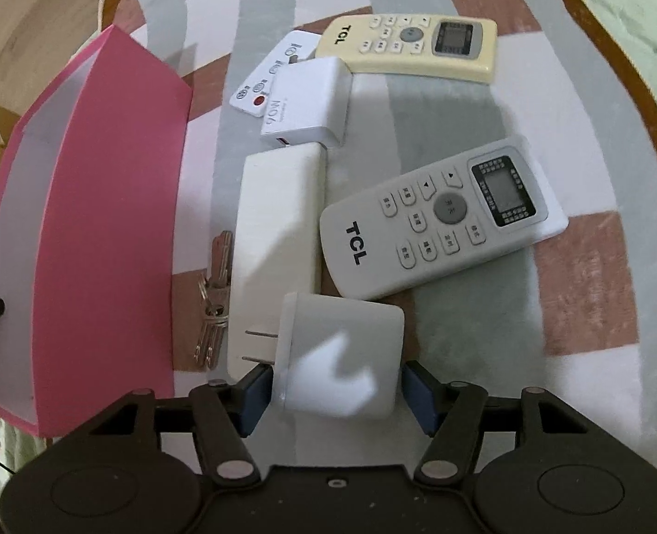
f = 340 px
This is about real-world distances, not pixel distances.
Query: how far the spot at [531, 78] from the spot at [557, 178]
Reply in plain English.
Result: The distance from the spot at [531, 78] to the spot at [557, 178] is 2.8 inches.
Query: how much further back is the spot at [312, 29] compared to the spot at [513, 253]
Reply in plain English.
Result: In this image, the spot at [312, 29] is behind the spot at [513, 253] by roughly 3.4 inches.
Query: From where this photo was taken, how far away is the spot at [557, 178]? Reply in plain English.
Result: The camera sees the spot at [557, 178] at a depth of 5.7 inches.
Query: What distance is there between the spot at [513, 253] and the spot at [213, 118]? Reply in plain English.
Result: As the crow flies, the spot at [513, 253] to the spot at [213, 118] is 9.2 inches.
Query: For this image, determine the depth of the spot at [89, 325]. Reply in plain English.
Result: The distance between the camera and the spot at [89, 325] comes out to 6.1 inches.
